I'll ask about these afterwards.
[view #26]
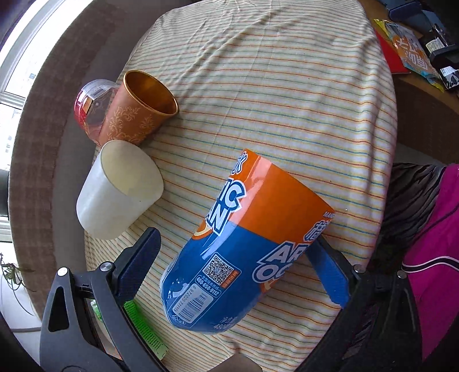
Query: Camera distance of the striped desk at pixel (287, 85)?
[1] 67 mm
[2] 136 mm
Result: 2
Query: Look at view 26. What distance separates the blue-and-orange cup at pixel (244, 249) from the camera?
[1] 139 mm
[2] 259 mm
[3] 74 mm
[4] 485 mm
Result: 3
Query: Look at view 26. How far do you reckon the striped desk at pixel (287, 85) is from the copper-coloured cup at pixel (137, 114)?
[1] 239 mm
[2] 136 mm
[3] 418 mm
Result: 2
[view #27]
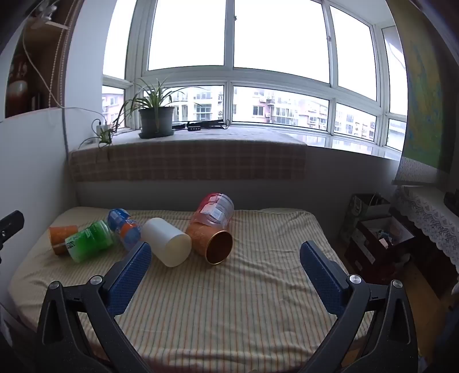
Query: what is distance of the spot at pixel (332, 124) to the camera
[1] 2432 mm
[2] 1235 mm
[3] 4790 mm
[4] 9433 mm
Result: 2
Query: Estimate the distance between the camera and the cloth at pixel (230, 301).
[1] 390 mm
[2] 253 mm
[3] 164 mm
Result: 2
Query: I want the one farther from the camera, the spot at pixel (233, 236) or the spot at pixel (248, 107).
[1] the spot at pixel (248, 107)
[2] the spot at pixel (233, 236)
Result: 1
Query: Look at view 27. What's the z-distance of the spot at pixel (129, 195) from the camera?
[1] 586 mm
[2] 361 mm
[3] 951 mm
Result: 1
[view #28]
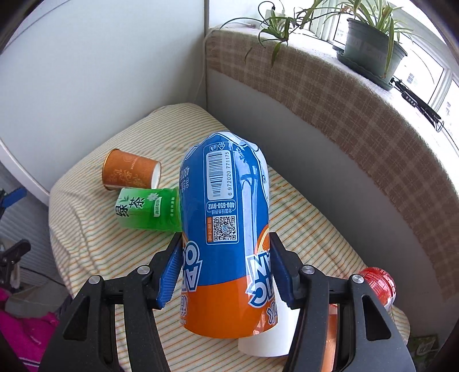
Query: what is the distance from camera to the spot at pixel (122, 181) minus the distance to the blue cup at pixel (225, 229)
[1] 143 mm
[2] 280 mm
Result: 1
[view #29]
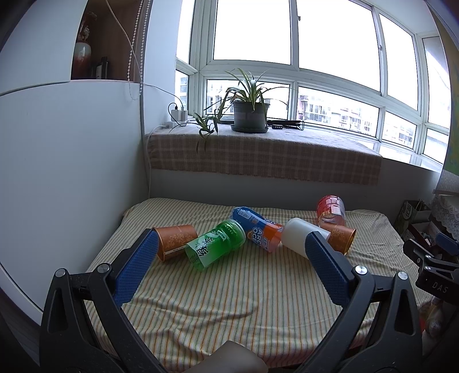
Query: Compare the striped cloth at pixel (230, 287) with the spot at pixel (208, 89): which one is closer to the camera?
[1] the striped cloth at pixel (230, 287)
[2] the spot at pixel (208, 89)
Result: 1
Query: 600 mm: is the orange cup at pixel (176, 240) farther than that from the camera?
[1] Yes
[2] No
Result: 2
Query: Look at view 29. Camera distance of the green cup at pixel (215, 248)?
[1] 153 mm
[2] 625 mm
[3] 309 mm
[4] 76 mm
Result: 3
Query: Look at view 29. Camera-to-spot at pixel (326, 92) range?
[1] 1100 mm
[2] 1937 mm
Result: 1
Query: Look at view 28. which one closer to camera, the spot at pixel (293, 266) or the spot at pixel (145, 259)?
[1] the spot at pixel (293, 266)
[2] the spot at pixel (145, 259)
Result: 1
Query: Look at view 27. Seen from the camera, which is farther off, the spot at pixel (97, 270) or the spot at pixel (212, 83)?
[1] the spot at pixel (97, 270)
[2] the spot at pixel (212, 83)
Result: 2
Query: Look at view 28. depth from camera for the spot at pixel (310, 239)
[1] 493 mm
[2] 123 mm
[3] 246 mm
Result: 3
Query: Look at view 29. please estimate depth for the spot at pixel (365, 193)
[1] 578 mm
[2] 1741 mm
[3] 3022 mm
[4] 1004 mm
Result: 1
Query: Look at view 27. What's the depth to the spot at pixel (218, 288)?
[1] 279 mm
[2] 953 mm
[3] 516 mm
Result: 1
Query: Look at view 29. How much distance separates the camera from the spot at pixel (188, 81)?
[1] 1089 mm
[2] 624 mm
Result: 1
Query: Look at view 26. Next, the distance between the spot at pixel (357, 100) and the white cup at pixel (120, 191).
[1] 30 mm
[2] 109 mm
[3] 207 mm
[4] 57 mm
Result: 3
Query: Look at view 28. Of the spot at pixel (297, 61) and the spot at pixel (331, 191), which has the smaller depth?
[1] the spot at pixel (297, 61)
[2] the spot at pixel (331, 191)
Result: 1
